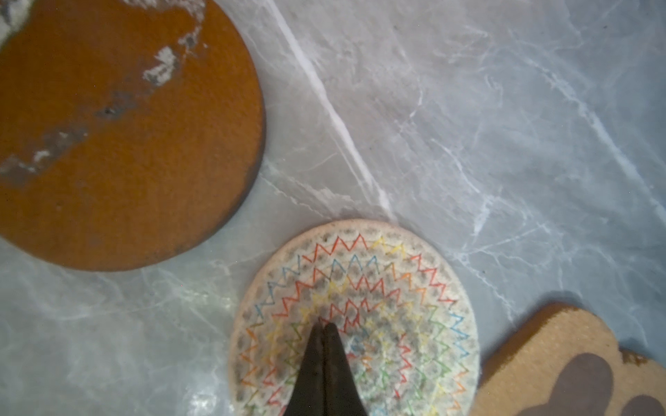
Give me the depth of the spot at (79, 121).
Approximately 87 millimeters.
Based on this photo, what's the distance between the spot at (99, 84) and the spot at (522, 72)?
Estimated: 186 millimeters.
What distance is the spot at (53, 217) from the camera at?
It's roughly 84 millimeters from the lens.
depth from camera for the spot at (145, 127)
The spot at (145, 127) sits about 89 millimeters away.
